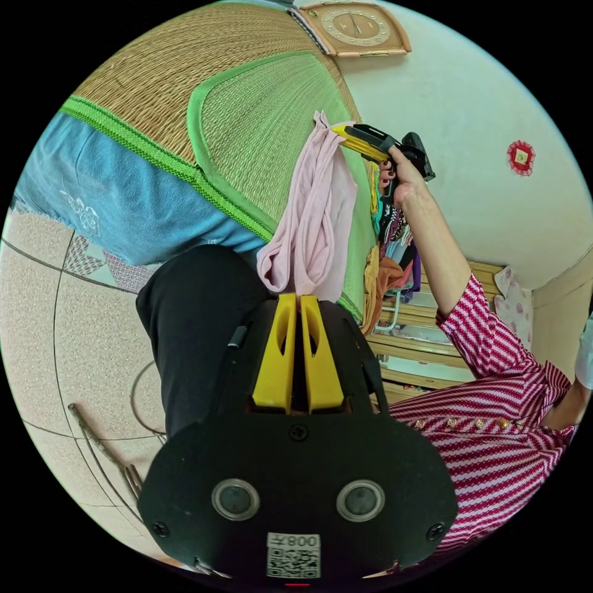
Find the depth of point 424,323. I'd estimate 156.6 cm.
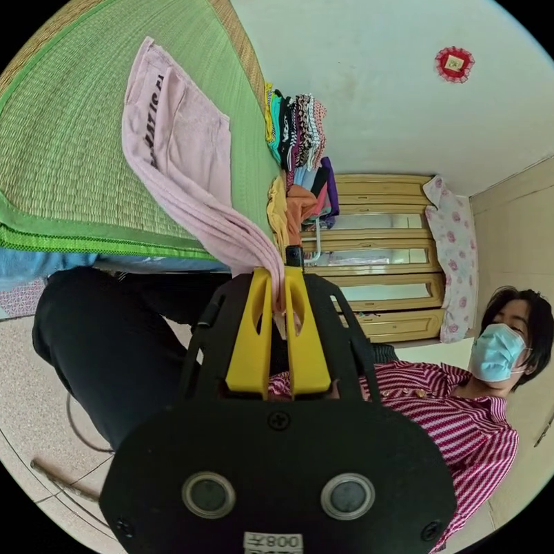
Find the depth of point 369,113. I'd estimate 94.4 cm.
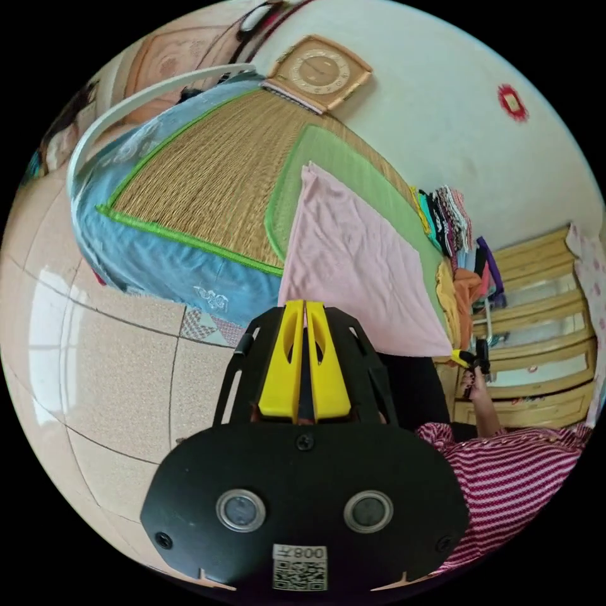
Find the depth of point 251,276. I'd estimate 27.9 cm.
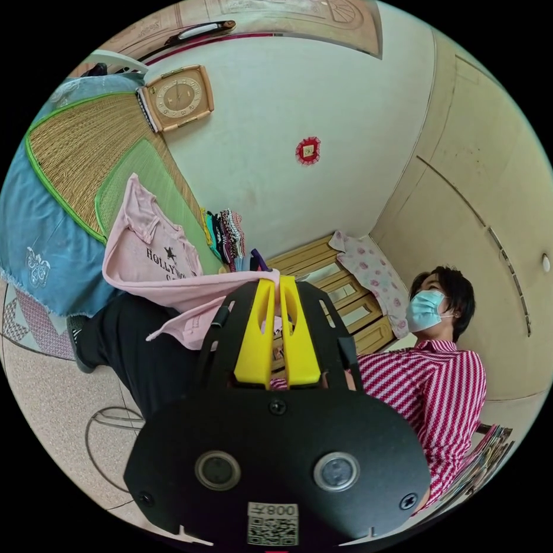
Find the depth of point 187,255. I'd estimate 70.7 cm.
